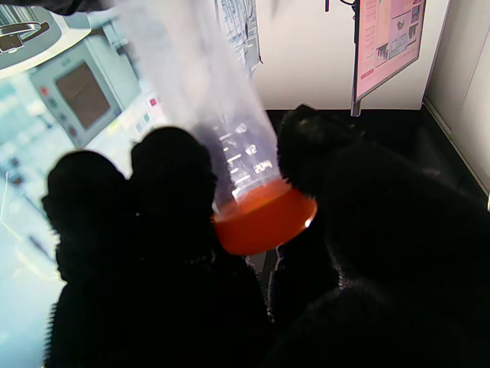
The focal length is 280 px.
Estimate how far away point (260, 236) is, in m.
0.099
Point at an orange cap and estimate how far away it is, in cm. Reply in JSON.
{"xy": [263, 220], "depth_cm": 9.8}
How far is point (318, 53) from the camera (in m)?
3.407
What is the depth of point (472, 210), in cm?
5.4
